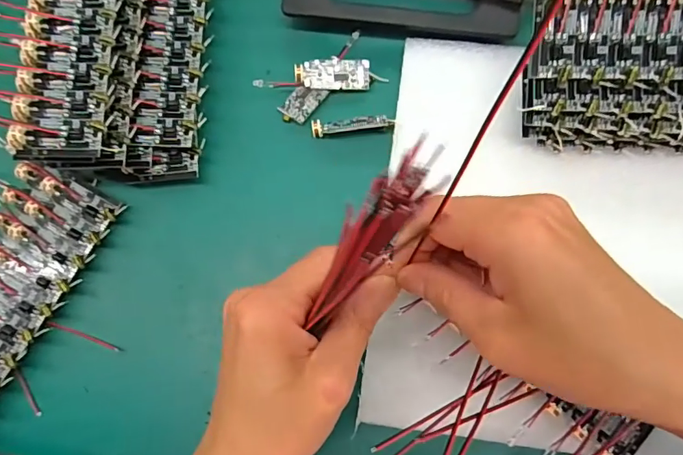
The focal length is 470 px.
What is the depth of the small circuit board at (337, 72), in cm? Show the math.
Edges: (294, 73), (370, 73)
Real size ≈ 4.4 cm
Size in pixels = 370 - 294 = 76 px
Distance = focal length · real size / size in pixels = 470 · 4.4 / 76 = 27.2 cm
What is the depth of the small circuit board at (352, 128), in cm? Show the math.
Edges: (311, 129), (394, 124)
Real size ≈ 4.8 cm
Size in pixels = √((394 - 311)² + (129 - 124)²) = 83 px
Distance = focal length · real size / size in pixels = 470 · 4.8 / 83 = 27.2 cm
